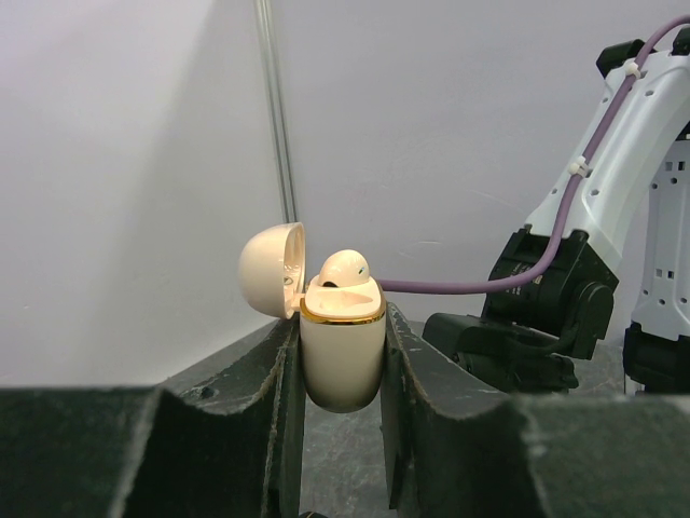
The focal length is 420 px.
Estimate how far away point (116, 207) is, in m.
0.710
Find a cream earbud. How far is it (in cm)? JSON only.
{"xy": [346, 269], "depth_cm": 12.6}
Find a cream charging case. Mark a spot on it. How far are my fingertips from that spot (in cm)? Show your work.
Where the fingertips would meet: at (346, 314), depth ≈ 14.9 cm
Cream charging case: at (341, 318), depth ≈ 10.7 cm
Forward = object depth − fingertip depth = 10.7 − 14.9 = -4.2 cm
Right of the fingertips ≈ -0.1 cm
Down from the fingertips ≈ -0.4 cm
Distance = √(forward² + right² + down²) = √((-4.2)² + (-0.1)² + (-0.4)²) = 4.2 cm
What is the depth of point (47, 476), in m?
0.030
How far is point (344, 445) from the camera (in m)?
0.541
